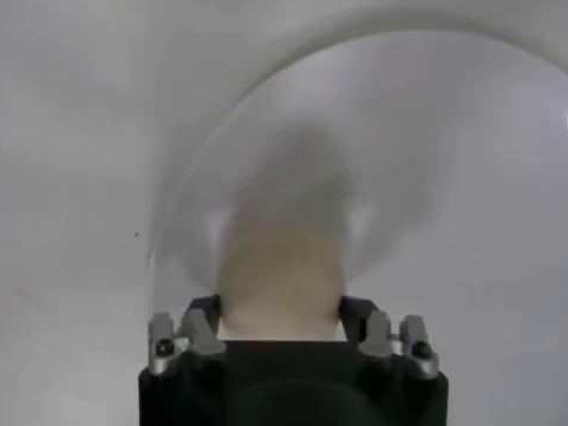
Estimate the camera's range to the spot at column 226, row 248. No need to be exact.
about 23 centimeters
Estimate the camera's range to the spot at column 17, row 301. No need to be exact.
about 23 centimeters
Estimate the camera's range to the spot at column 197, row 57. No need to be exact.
about 23 centimeters
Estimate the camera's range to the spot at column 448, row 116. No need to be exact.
about 24 centimeters
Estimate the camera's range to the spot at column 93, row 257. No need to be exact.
about 23 centimeters
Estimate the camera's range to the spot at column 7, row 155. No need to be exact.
about 22 centimeters
